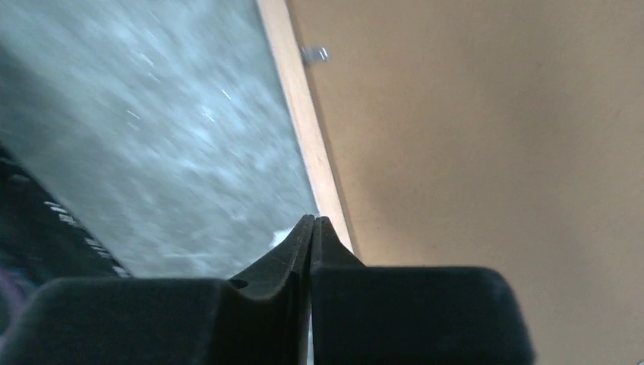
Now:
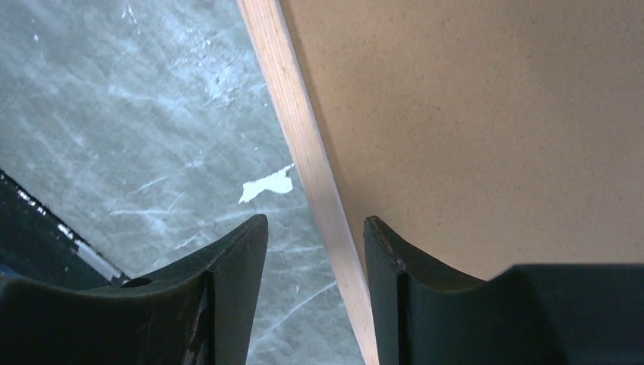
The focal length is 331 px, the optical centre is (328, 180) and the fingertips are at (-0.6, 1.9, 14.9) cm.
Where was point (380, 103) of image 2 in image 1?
[382, 181]
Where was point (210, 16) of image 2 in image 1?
[266, 117]
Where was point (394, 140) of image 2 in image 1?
[392, 206]
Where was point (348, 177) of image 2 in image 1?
[358, 232]
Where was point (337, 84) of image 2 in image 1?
[353, 168]
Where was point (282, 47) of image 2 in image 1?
[318, 145]
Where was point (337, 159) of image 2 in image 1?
[349, 215]
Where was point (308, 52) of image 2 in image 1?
[334, 147]
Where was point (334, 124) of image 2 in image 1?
[350, 194]
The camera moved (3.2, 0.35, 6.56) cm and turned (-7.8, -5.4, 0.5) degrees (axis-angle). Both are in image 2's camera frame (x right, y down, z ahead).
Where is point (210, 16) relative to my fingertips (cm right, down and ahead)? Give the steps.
In image 1: (266, 117)
Lens distortion: small
With the camera's turn undone = (266, 117) rotated by (7.8, 5.4, -0.5) degrees = (295, 70)
Disparity in x = 295 − 210 = 85 px
Pixels from centre = 295 − 328 = -33 px
Depth = (focal length × move right − pixels from centre × move ahead) ÷ disparity = (331 × 3.2 − (-33) × 6.56) ÷ 85 = (1059.2 − (-216.48)) ÷ 85 = 1275.68 ÷ 85 = 15.0 cm
Right of the camera = (x − centre x) × depth ÷ focal length = (210 − 328) × 15.0 ÷ 331 = -5.3 cm
Down from the camera = (y − centre y) × depth ÷ focal length = (16 − 180) × 15.0 ÷ 331 = -7.4 cm
From the fingertips = (right, down, depth) − fingertips = (-5.3, -7.4, 15.0) − (-0.6, 1.9, 14.9) = (-4.7, -9.3, 0.1) cm
Between the fingers? no
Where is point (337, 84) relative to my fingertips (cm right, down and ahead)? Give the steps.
In image 1: (353, 168)
Lens distortion: small
With the camera's turn undone = (353, 168) rotated by (7.8, 5.4, -0.5) degrees = (385, 122)
Disparity in x = 385 − 337 = 48 px
Pixels from centre = 385 − 328 = 57 px
Depth = (focal length × move right − pixels from centre × move ahead) ÷ disparity = (331 × 3.2 − 57 × 6.56) ÷ 48 = (1059.2 − 373.92) ÷ 48 = 685.28 ÷ 48 = 14.3 cm
Right of the camera = (x − centre x) × depth ÷ focal length = (337 − 328) × 14.3 ÷ 331 = 0.4 cm
Down from the camera = (y − centre y) × depth ÷ focal length = (84 − 180) × 14.3 ÷ 331 = -4.1 cm
From the fingertips = (right, down, depth) − fingertips = (0.4, -4.1, 14.3) − (-0.6, 1.9, 14.9) = (1.0, -6.0, -0.6) cm
Between the fingers? no
